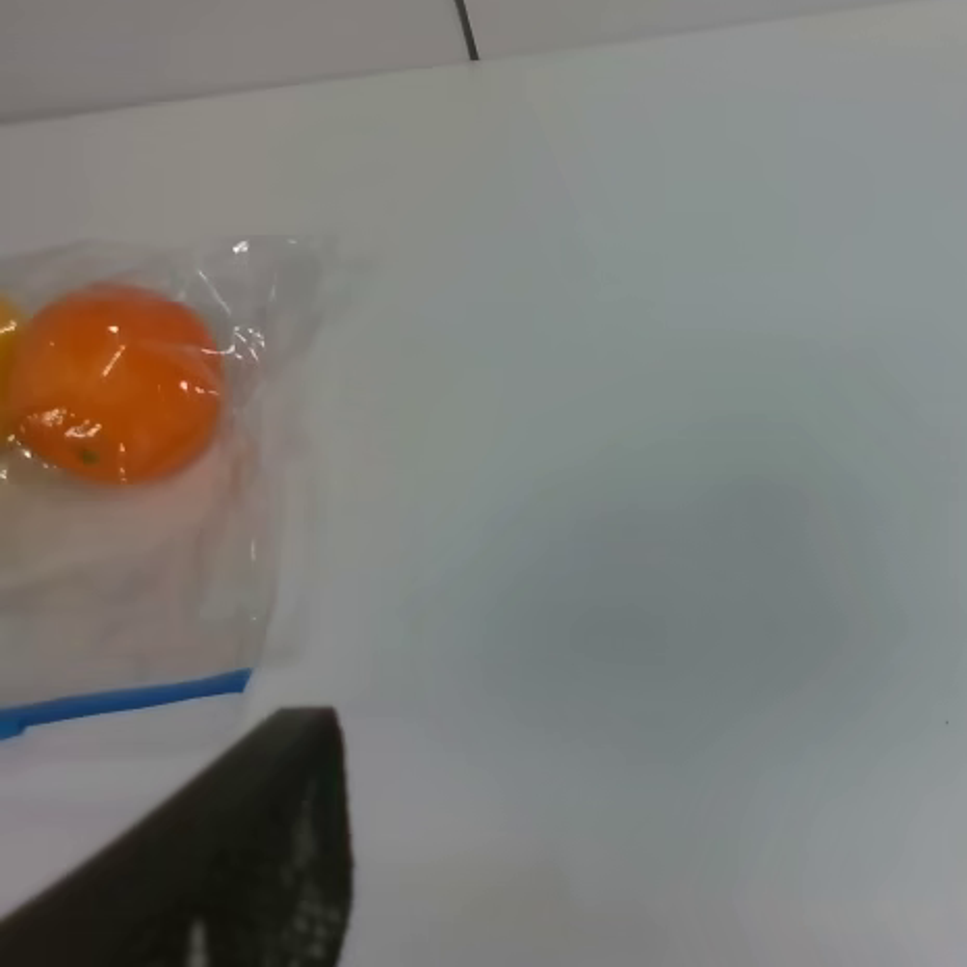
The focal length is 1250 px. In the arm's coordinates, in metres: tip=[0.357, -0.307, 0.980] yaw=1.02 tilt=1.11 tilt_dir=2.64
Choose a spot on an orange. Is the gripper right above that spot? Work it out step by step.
Orange: pixel (113, 379)
Going straight down, the gripper lands: below the picture
Offset right in the picture: about -0.222 m
Offset up in the picture: about 0.276 m
Picture right, in the arm's axes = (cos(yaw), sin(yaw)) = (cos(1.02), sin(1.02)) = (0.523, 0.852)
Picture up, in the arm's axes = (-sin(yaw), cos(yaw)) = (-0.852, 0.523)
Move = offset right * picture right + offset up * picture up = -0.222 * (0.523, 0.852) + 0.276 * (-0.852, 0.523) = (-0.351, -0.045) m
Goal = tip + move = (0.357, -0.307) + (-0.351, -0.045) = (0.006, -0.352) m
Length of the move = sqrt((-0.351)^2 + (-0.045)^2) = 0.354 m
Lined up (within 0.02 m)? 0.354 >= 0.02, so no
